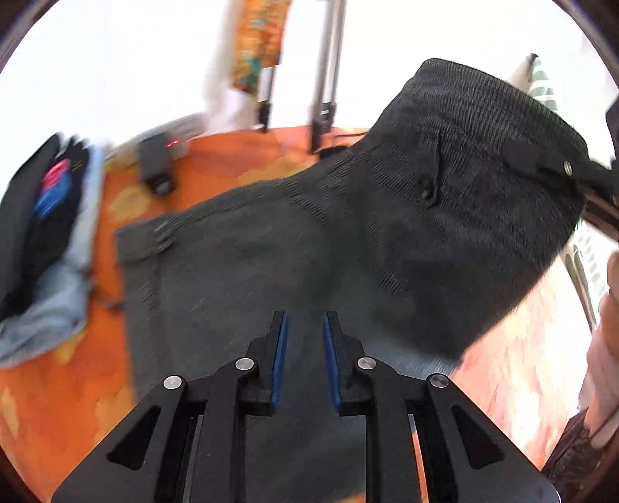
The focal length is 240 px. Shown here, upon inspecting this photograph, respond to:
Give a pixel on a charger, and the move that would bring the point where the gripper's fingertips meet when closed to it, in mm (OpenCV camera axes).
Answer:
[155, 159], offset (-162, -141, 73)

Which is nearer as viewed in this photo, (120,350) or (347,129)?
(120,350)

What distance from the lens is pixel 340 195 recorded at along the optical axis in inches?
8.46

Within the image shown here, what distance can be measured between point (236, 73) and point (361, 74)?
0.674 feet

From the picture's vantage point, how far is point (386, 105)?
1.193 feet

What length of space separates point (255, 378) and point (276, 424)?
0.080 m

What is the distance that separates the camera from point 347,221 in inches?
8.06

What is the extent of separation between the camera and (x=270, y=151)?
30.4 cm

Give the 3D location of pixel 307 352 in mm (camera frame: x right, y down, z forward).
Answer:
(1, 59, 141)

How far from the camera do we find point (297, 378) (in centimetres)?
13.0

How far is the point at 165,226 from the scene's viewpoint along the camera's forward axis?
0.522ft

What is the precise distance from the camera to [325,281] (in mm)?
171

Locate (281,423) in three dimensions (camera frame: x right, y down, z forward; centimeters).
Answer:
(-1.4, 9.8, 11.6)

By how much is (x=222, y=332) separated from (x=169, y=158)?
0.206 m

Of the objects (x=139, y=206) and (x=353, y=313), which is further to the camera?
(x=139, y=206)

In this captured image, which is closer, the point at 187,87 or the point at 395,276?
the point at 395,276

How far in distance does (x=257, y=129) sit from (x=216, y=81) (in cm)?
10.5

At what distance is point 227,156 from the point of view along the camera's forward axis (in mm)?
286
